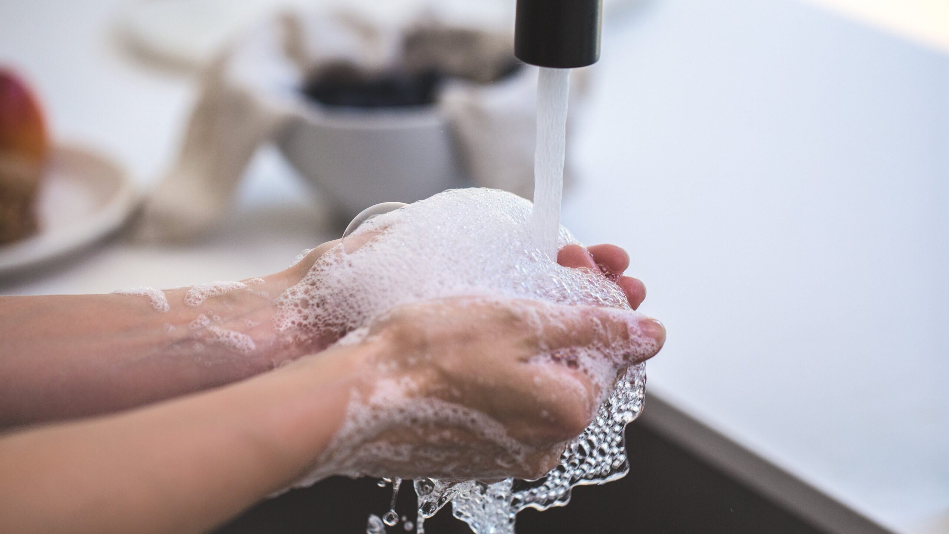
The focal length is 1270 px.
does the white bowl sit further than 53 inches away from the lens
no
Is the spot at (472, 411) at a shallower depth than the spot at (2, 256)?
yes
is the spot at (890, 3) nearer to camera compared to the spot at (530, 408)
no
